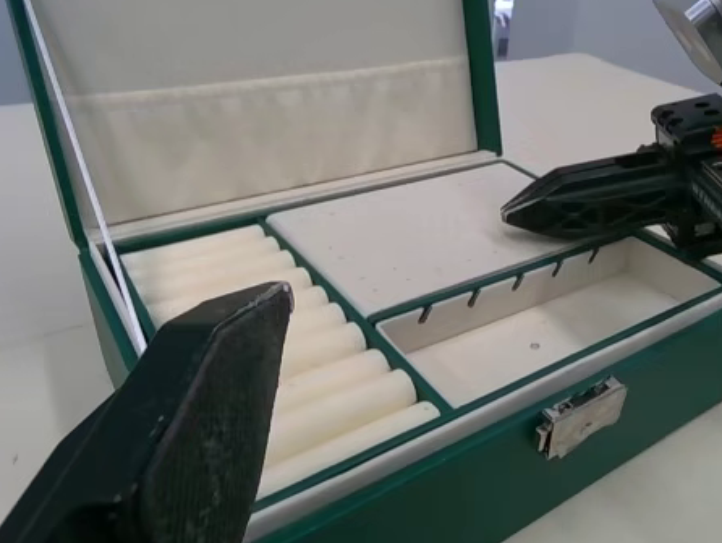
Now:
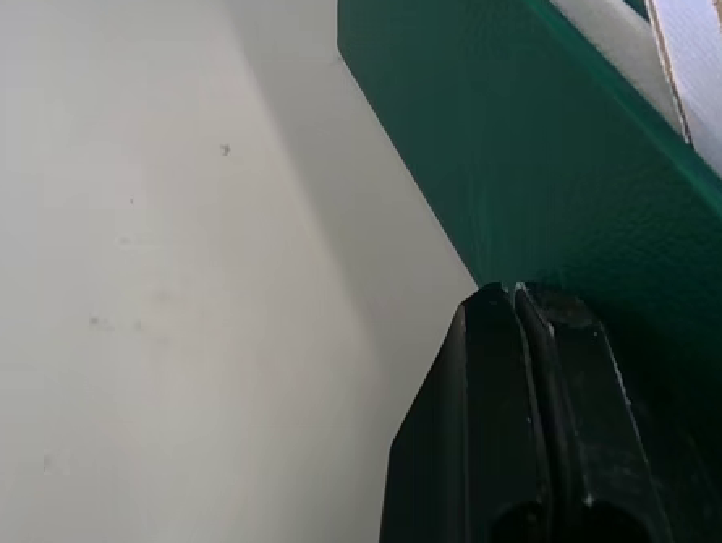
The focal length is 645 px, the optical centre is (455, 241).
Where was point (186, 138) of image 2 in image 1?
[16, 457]
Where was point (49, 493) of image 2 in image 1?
out of view
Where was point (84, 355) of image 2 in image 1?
out of view
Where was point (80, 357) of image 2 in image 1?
out of view
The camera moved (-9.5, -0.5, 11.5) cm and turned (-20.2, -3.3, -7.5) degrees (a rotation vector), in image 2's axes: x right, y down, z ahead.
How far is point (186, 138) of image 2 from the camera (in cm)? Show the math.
Same point in image 1: (16, 457)
Lens distortion: small
With the camera's turn undone = (16, 457) rotated by (20.2, 3.3, 7.5) degrees = (75, 167)
Shift in x = 75 − 186 = -111 px
Pixels from centre = 75 − 455 = -380 px
Depth = (focal length × move right − pixels from centre × move ahead) / shift = (645 × (-9.5) − (-380) × 11.5) / (-111) = (-6127.5 − (-4370)) / (-111) = -1757.5 / (-111) = 15.8 cm
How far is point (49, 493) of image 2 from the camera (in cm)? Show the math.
Same point in image 1: out of view, so can't triangulate
Depth by eye ≈ 9.8 cm
